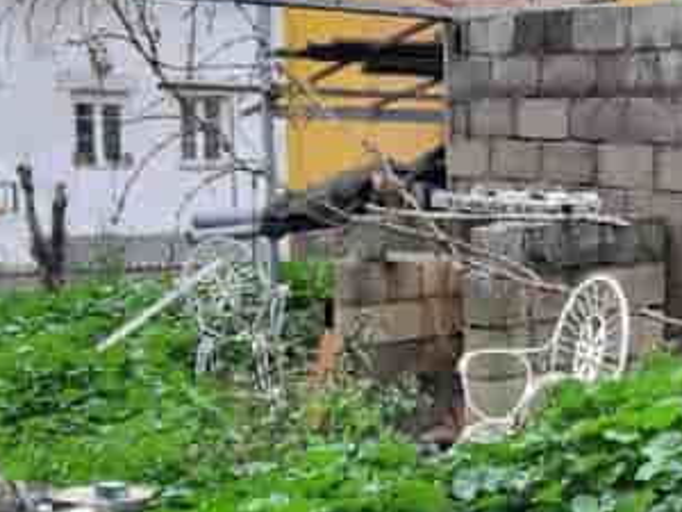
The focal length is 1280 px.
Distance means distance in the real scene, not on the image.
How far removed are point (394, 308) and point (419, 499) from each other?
337 centimetres

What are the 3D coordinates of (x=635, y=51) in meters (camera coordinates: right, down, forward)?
(1.49, -1.04, 6.43)

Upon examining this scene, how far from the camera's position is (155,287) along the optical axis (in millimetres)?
9720

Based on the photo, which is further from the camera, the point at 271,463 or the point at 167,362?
the point at 167,362

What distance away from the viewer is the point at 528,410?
516 cm

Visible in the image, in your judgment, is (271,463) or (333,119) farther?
(333,119)

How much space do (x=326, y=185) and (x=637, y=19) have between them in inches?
99.5

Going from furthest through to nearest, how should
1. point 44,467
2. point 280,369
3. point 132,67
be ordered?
point 132,67
point 280,369
point 44,467

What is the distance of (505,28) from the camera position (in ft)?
23.7

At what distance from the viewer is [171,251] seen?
14.2 m

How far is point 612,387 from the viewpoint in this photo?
3.94m

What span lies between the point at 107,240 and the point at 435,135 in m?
5.78

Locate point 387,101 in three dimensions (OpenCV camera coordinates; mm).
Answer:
(327, -1057, 8866)

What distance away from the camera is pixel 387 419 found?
607cm

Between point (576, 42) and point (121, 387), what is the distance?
10.1 feet

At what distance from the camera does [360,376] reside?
647cm

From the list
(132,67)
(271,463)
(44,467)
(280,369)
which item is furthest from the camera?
(132,67)

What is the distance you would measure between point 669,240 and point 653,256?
0.13m

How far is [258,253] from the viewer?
8.37 metres

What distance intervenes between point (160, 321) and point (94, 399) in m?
1.62

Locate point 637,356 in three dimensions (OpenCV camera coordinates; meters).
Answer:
(1.43, 0.48, 6.04)

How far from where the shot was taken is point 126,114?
59.0ft

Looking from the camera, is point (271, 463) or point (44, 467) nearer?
point (271, 463)
